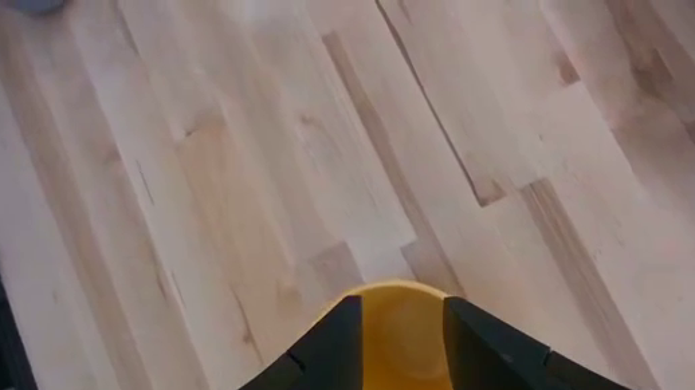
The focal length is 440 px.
(1) wrist view, how much up or down to line the jaws with the yellow cup, in m? Tell me briefly.
Solution: Approximately 0.09 m down.
(2) How much reach is still needed along the approach axis to get level with the yellow cup, in m? Tell me briefly.
Solution: Around 0.15 m forward.
